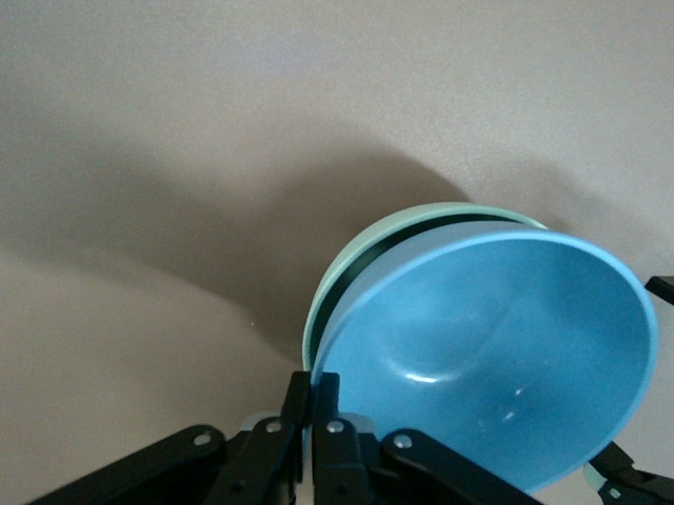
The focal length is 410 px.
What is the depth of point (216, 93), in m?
0.18
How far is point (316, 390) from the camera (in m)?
0.15
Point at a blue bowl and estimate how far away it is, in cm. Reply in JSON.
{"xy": [497, 337], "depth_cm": 19.2}
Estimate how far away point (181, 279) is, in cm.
21.7
